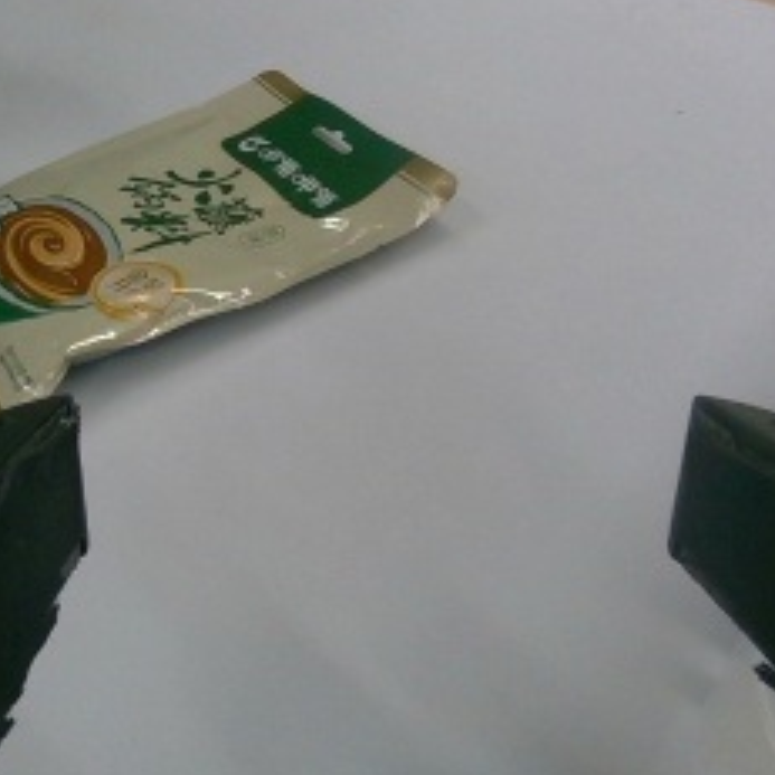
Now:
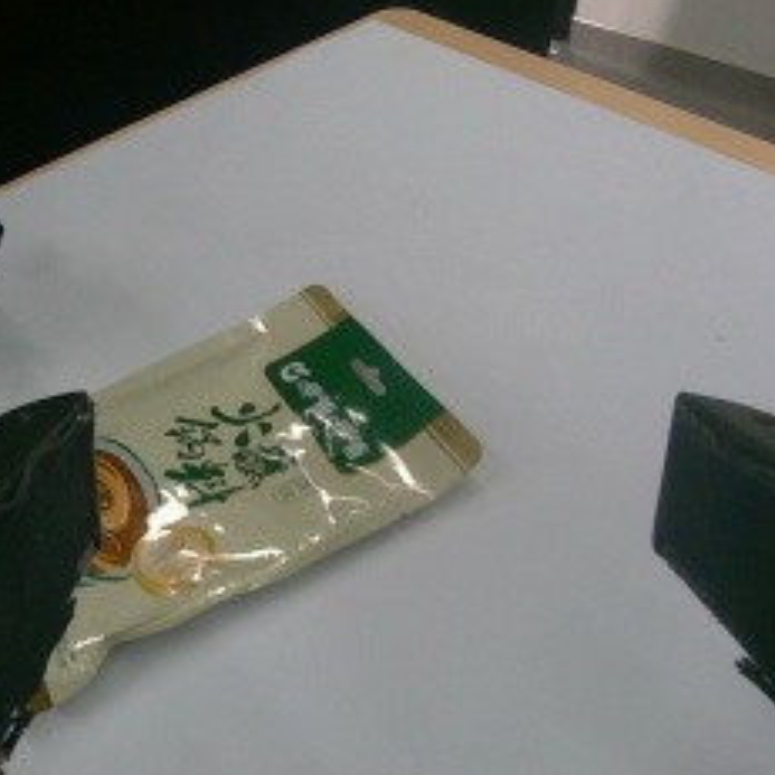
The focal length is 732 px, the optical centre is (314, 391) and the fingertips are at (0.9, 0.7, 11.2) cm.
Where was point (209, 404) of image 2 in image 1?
[165, 169]
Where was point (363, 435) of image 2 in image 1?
[331, 187]
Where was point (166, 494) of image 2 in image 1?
[123, 237]
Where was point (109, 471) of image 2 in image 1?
[59, 222]
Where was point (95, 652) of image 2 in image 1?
[54, 373]
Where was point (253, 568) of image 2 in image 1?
[224, 299]
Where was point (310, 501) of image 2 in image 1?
[280, 244]
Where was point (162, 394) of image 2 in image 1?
[114, 162]
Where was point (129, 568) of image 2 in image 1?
[87, 297]
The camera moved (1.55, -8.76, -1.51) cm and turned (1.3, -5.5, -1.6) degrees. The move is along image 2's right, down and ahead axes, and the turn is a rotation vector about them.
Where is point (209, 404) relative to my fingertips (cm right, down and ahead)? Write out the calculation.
Same point in image 1: (165, 169)
Lens distortion: small
Corrected for the turn = (165, 169) rotated by (-1.3, 5.5, 1.6) degrees = (244, 187)
Disparity in y = 187 − 404 = -217 px
Pixels from centre = 187 − 391 = -204 px
Depth = (focal length × move down − pixels from centre × move ahead) ÷ disparity = (732 × (-8.76) − (-204) × (-1.51)) ÷ (-217) = (-6412.32 − 308.04) ÷ (-217) = -6720.36 ÷ (-217) = 31.0 cm
Right of the camera = (x − centre x) × depth ÷ focal length = (209 − 314) × 31.0 ÷ 732 = -4.4 cm
Down from the camera = (y − centre y) × depth ÷ focal length = (404 − 391) × 31.0 ÷ 732 = 0.6 cm
From the fingertips = (right, down, depth) − fingertips = (-4.4, 0.6, 31.0) − (0.9, 0.7, 11.2) = (-5.3, -0.1, 19.8) cm
Between the fingers? no
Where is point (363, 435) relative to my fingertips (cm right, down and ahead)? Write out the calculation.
Same point in image 1: (331, 187)
Lens distortion: small
Corrected for the turn = (331, 187) rotated by (-1.3, 5.5, 1.6) degrees = (407, 205)
Disparity in y = 205 − 435 = -230 px
Pixels from centre = 205 − 391 = -186 px
Depth = (focal length × move down − pixels from centre × move ahead) ÷ disparity = (732 × (-8.76) − (-186) × (-1.51)) ÷ (-230) = (-6412.32 − 280.86) ÷ (-230) = -6693.18 ÷ (-230) = 29.1 cm
Right of the camera = (x − centre x) × depth ÷ focal length = (363 − 314) × 29.1 ÷ 732 = 1.9 cm
Down from the camera = (y − centre y) × depth ÷ focal length = (435 − 391) × 29.1 ÷ 732 = 1.7 cm
From the fingertips = (right, down, depth) − fingertips = (1.9, 1.7, 29.1) − (0.9, 0.7, 11.2) = (1.0, 1.0, 17.9) cm
Between the fingers? no
